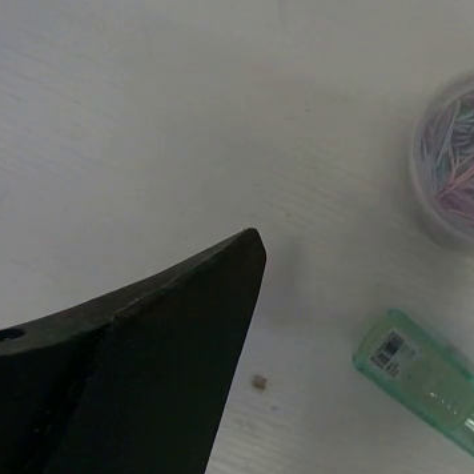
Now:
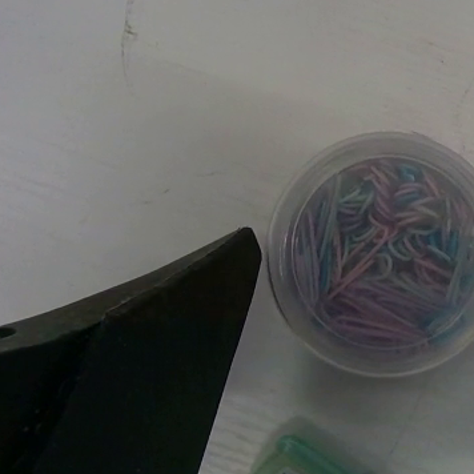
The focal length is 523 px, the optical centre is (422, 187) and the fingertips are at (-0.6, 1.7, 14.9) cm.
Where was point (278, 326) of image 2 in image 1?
[397, 213]
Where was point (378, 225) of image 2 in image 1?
out of view
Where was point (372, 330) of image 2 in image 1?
[473, 222]
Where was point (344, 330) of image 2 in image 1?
[454, 219]
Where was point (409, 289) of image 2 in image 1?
out of view
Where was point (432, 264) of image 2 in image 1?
out of view
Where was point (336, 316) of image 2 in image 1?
[447, 209]
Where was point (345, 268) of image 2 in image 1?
[457, 172]
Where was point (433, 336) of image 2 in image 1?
out of view
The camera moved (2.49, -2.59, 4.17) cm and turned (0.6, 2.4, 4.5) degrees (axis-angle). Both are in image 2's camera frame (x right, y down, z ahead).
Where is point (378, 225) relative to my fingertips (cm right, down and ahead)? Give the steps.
Match in image 1: out of view, so can't triangulate
Estimated depth ≈ 14.2 cm
Right of the camera = (x - centre x) · depth / focal length = (378 - 422) · 14.2 / 523 = -1.2 cm
Down from the camera = (y - centre y) · depth / focal length = (225 - 187) · 14.2 / 523 = 1.0 cm
From the fingertips = (right, down, depth) - fingertips = (-1.2, 1.0, 14.2) - (-0.6, 1.7, 14.9) = (-0.6, -0.7, -0.7) cm
Between the fingers? yes
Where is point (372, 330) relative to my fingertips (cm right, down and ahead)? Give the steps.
Match in image 1: (473, 222)
Lens distortion: small
With the camera's turn undone = (473, 222) rotated by (-0.6, -2.4, -4.5) degrees = (454, 224)
Shift in y = 224 - 330 = -106 px
Pixels from centre = 224 - 187 = 37 px
Depth = (focal length · move down - pixels from centre · move ahead) / shift = (523 · (-2.59) - 37 · 4.17) / (-106) = (-1354.57 - 154.29) / (-106) = -1508.86 / (-106) = 14.2 cm
Right of the camera = (x - centre x) · depth / focal length = (372 - 422) · 14.2 / 523 = -1.4 cm
Down from the camera = (y - centre y) · depth / focal length = (330 - 187) · 14.2 / 523 = 3.9 cm
From the fingertips = (right, down, depth) - fingertips = (-1.4, 3.9, 14.2) - (-0.6, 1.7, 14.9) = (-0.8, 2.2, -0.7) cm
Between the fingers? yes
